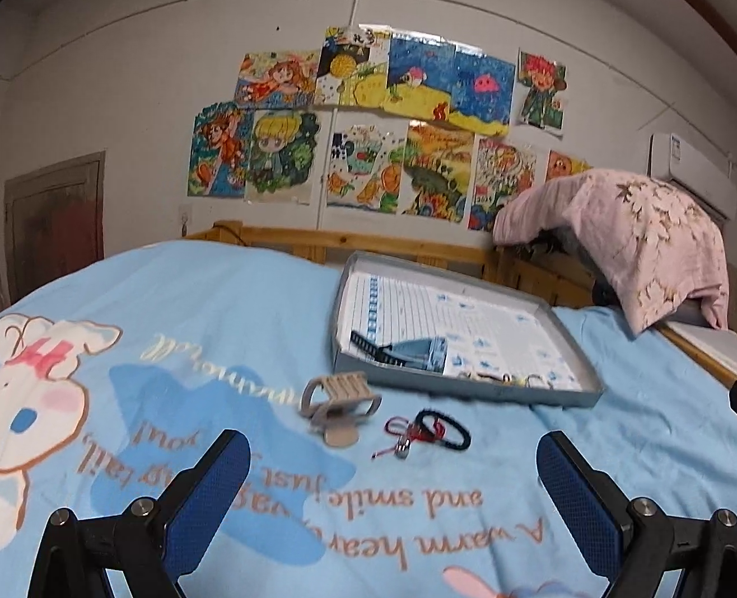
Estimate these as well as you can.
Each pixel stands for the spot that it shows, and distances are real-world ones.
distance from the point at x=430, y=318 to the point at x=269, y=340 is roughly 8.9 in
distance from the point at x=292, y=85 to the point at x=585, y=470 is roughly 54.2 in
distance from the point at x=482, y=149 to the point at x=391, y=593 is roughly 53.7 in
In this image, the depth of the point at x=430, y=318 is roughly 18.5 in.
